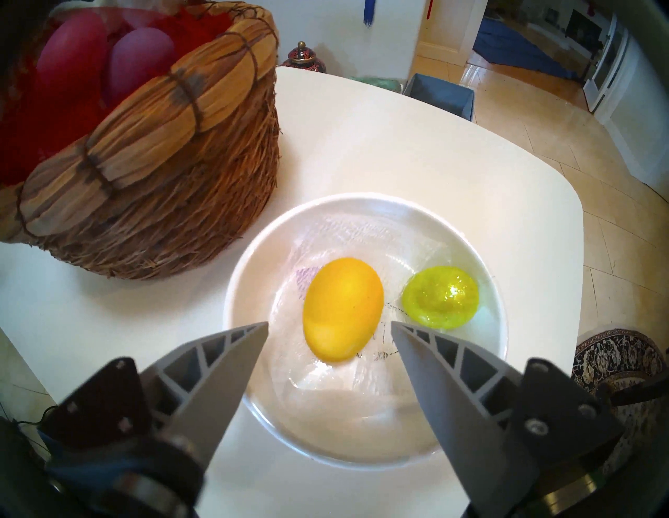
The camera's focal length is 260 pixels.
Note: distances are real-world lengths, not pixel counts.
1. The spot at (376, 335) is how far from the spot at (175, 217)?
Approximately 131 millimetres.
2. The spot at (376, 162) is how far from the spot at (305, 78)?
Approximately 184 millimetres.
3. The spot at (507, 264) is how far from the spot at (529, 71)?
Approximately 3419 millimetres.
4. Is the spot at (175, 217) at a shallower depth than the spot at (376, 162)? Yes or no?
Yes
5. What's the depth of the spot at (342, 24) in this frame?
Around 1030 millimetres.
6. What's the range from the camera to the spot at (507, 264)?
190 millimetres.
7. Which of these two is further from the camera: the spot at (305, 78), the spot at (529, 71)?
I think the spot at (529, 71).
